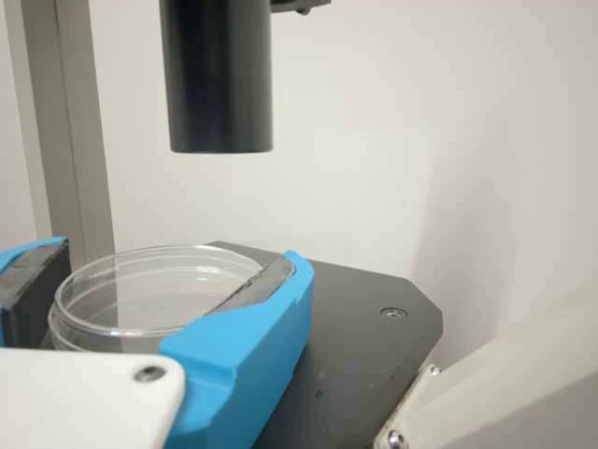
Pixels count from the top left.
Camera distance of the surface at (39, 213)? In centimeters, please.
24.5 cm.
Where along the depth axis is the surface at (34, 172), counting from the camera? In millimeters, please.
239 mm or so.
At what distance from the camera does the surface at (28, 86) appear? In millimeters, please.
Approximately 225 mm.
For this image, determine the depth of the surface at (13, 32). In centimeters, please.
22.1 cm or so.
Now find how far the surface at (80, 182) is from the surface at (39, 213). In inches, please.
Approximately 1.2 in.
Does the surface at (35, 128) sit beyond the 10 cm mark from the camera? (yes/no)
Yes.
